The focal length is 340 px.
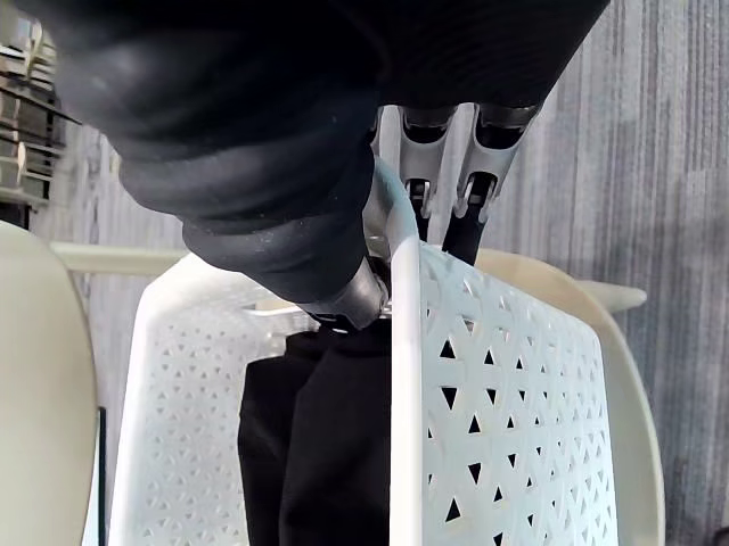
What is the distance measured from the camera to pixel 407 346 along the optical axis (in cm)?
8.1

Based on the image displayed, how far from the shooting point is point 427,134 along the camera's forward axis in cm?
11.6

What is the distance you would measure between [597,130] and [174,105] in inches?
27.47

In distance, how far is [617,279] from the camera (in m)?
0.53

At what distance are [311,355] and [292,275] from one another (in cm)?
15.7

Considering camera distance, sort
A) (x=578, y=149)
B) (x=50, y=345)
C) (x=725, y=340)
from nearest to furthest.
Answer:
(x=50, y=345), (x=725, y=340), (x=578, y=149)

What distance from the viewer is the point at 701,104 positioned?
46.5cm

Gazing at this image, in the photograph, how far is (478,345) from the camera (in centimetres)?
9.9

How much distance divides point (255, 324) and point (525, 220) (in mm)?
556

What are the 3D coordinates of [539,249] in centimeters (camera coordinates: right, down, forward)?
(32.4, -6.5, 60.5)

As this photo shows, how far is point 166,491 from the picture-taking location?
212mm

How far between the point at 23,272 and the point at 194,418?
0.22 metres

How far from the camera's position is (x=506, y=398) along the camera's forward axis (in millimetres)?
106

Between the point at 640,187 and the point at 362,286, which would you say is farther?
the point at 640,187

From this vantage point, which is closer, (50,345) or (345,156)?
(345,156)

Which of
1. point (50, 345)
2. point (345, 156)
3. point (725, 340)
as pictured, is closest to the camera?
point (345, 156)

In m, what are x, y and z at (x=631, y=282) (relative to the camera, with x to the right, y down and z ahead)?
(0.414, -0.006, 0.514)

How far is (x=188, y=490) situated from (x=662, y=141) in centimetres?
71.0

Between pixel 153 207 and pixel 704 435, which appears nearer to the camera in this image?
pixel 153 207

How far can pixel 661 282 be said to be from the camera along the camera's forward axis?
490mm

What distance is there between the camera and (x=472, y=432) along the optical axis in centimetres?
9.1

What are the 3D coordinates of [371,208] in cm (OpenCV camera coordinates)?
(0.5, -2.2, 9.7)

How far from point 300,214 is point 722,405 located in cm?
64.0
